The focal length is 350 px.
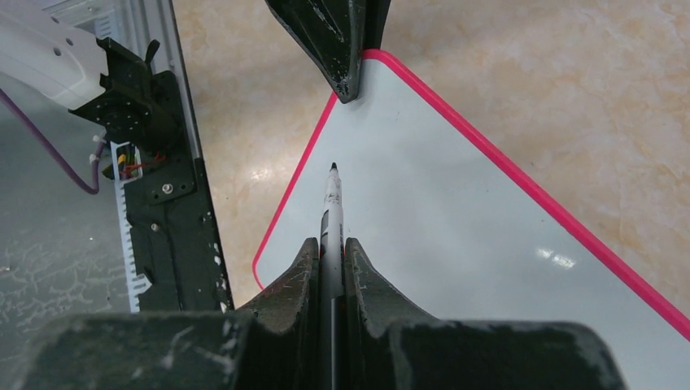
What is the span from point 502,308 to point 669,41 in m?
0.45

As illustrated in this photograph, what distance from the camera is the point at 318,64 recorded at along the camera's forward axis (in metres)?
0.22

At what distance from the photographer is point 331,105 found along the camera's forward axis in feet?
0.85

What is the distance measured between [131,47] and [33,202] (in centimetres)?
27.4

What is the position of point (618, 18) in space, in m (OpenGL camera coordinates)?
(0.353, 0.232, -0.449)

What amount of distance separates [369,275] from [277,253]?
0.28 m

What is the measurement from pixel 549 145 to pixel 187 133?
0.48 meters

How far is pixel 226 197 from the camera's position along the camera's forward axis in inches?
18.43

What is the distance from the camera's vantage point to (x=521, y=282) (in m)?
0.21

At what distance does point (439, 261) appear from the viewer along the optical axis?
0.783 feet

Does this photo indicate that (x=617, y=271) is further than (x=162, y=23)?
No

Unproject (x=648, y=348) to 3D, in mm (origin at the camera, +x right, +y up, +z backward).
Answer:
(150, -75, -173)

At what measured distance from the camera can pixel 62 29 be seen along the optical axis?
0.32 m

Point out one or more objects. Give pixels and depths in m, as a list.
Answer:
- white marker (329,207): 0.156 m
- whiteboard (456,244): 0.227 m

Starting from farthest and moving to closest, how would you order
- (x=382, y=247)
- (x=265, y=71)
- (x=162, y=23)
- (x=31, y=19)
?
(x=162, y=23), (x=265, y=71), (x=31, y=19), (x=382, y=247)

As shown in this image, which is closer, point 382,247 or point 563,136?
point 382,247

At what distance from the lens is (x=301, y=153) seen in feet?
1.53

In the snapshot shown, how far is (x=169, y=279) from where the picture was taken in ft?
1.47
